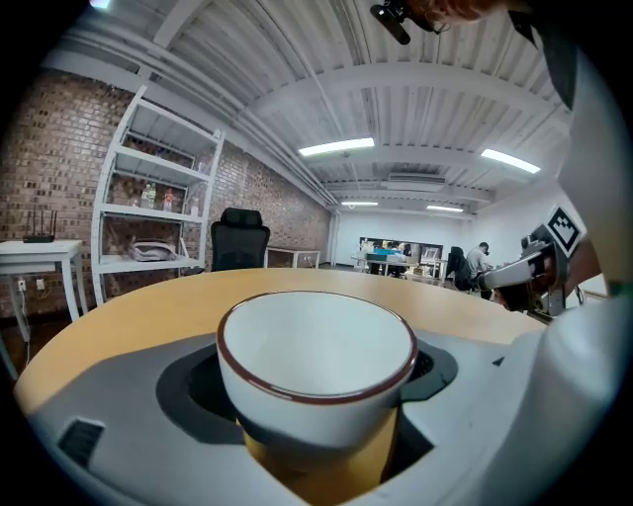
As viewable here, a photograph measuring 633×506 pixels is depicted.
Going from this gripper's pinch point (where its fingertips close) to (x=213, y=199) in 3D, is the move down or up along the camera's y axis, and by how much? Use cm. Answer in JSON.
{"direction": "up", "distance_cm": 82.1}

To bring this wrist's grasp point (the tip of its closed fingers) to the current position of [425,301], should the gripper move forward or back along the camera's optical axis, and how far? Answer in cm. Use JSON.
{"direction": "forward", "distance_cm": 25.9}

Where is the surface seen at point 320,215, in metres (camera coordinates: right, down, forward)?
(0.167, -1.380, 5.428)

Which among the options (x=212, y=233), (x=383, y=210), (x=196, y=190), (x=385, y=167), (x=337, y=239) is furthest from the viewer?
(x=337, y=239)

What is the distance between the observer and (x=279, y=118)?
6.364ft

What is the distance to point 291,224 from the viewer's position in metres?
3.723

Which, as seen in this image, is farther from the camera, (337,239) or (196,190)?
(337,239)

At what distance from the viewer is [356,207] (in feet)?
16.896

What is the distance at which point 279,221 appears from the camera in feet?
10.775

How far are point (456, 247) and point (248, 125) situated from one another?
3.817 metres

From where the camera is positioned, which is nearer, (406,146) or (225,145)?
(225,145)

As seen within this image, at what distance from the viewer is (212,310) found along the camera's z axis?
240 mm

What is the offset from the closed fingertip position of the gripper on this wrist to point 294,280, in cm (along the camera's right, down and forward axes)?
(-8.6, 4.2, 40.8)

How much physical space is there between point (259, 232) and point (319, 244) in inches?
172.32

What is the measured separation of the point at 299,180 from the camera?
12.161 feet

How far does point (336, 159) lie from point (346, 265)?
376.0 cm

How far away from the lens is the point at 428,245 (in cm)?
468.5

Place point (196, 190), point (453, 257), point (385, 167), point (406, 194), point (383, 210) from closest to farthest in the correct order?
point (196, 190), point (453, 257), point (385, 167), point (406, 194), point (383, 210)

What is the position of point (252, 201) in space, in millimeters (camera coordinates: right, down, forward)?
(-1144, -939, 2496)

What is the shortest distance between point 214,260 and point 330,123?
263.6cm

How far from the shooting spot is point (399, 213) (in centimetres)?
483.0

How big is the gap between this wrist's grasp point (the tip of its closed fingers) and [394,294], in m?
0.418

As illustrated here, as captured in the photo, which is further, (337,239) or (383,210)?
(337,239)

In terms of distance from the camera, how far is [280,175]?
10.089 feet

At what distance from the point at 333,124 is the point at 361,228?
377.2 cm

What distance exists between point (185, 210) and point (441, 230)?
21.865 feet

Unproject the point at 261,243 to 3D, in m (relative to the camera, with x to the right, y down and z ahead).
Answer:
(-0.472, -0.083, 1.246)
